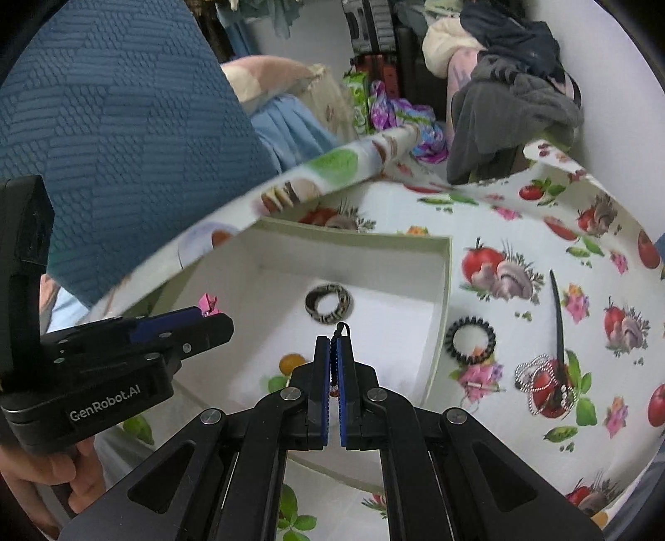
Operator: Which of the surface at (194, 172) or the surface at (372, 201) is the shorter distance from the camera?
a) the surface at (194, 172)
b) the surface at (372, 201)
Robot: a
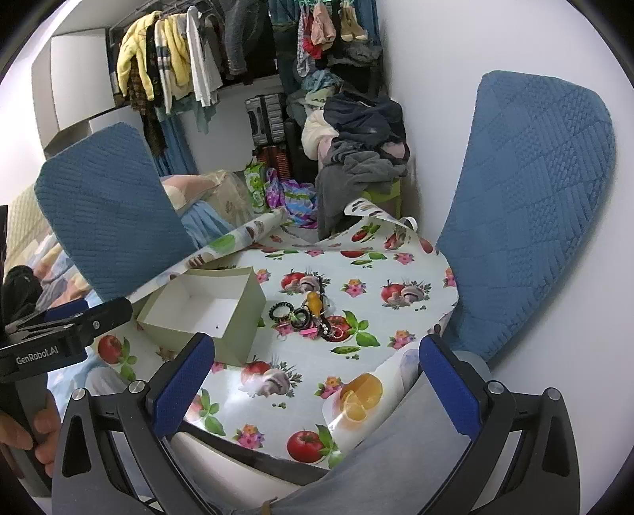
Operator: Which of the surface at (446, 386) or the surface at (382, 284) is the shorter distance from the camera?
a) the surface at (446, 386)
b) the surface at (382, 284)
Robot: a
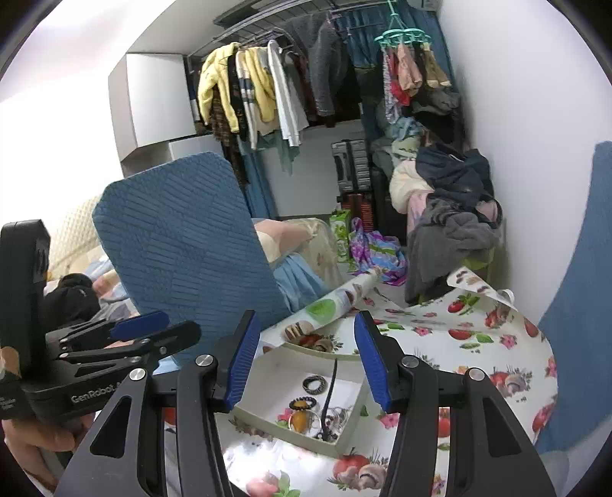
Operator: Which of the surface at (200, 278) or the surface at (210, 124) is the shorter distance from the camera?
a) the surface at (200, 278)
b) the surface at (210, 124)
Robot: a
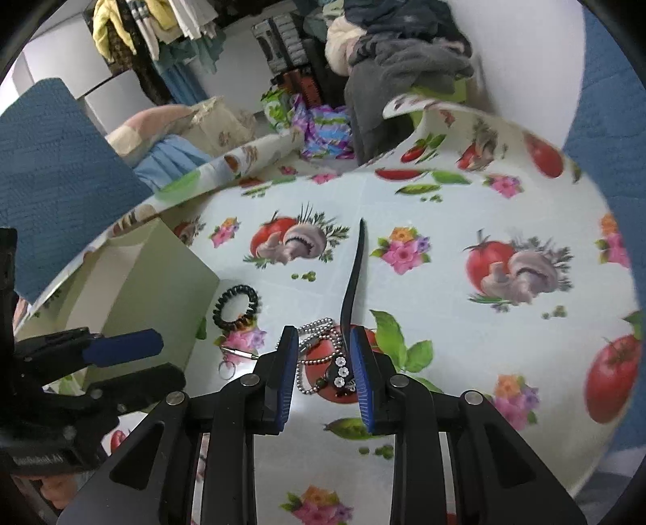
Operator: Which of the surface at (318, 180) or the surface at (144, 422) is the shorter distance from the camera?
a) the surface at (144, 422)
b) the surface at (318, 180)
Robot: a
